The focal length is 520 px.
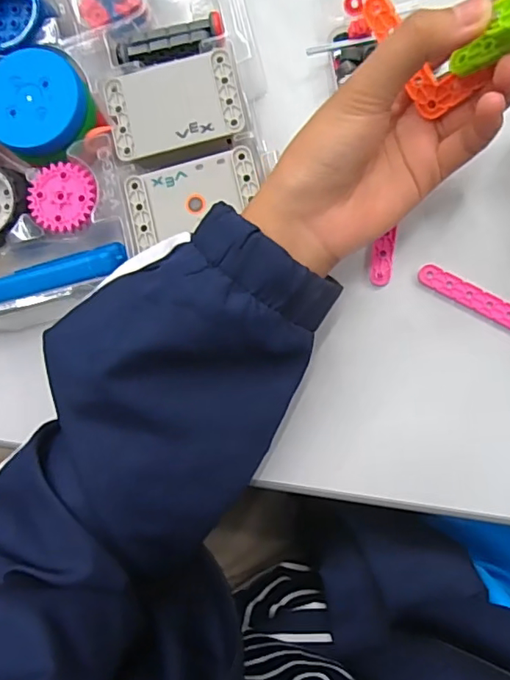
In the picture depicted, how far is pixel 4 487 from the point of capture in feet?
0.920

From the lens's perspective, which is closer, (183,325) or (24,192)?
(183,325)

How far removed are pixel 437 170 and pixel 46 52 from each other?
0.776 feet

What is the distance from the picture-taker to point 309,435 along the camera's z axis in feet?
1.029

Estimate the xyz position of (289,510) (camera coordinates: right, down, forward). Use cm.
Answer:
(3.2, 15.6, 48.3)

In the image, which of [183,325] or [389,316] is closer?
[183,325]

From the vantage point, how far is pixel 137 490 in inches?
10.30

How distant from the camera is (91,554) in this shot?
26.4 cm

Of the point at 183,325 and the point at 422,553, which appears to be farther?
the point at 422,553

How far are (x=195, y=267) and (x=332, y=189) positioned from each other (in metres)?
0.073

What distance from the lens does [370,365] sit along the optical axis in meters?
0.312

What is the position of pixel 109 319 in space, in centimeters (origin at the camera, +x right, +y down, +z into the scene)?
(-7.2, -1.0, 26.4)

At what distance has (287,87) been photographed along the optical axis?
0.329 m

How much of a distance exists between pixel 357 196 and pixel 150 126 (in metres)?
0.132

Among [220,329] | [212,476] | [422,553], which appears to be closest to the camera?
[220,329]

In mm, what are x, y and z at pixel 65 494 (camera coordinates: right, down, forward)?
(-94, 77, 265)

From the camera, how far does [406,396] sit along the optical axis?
308 millimetres

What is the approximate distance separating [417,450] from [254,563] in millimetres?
224

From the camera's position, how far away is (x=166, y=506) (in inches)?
10.47

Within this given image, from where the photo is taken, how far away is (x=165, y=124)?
0.977 feet

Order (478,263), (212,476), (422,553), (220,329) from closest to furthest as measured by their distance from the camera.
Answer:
(220,329)
(212,476)
(478,263)
(422,553)

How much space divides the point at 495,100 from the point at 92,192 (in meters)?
0.215

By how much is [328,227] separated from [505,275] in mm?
126
